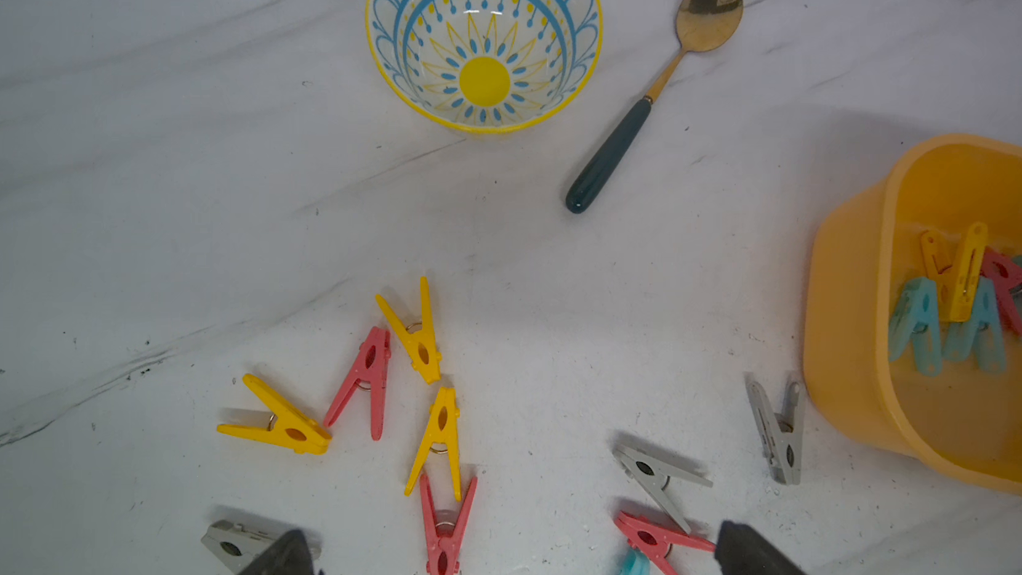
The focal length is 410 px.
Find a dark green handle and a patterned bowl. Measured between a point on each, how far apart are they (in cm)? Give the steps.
Dark green handle: pixel (594, 174), depth ≈ 24.9 cm
Patterned bowl: pixel (483, 10), depth ≈ 25.1 cm
Offset in the image plane ≈ 11.5 cm
Depth offset = 25.1 - 24.9 = 0.2 cm
Straight-line distance = √(offset in the image plane² + depth offset²) = √(11.5² + 0.2²) = 11.5 cm
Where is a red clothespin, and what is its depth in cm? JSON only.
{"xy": [652, 539], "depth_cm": 22.7}
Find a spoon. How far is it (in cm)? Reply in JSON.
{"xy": [705, 23], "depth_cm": 27.0}
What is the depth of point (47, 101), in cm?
23.7
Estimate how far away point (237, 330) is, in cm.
22.9
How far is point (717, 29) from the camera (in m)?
0.271
